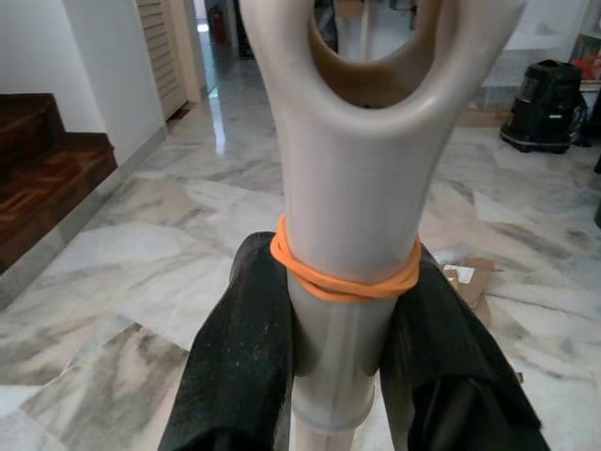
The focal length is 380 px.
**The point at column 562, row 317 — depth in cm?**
105.3 centimetres

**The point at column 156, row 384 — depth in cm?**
91.5 centimetres

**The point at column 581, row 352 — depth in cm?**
95.8 centimetres

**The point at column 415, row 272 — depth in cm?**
6.7 centimetres

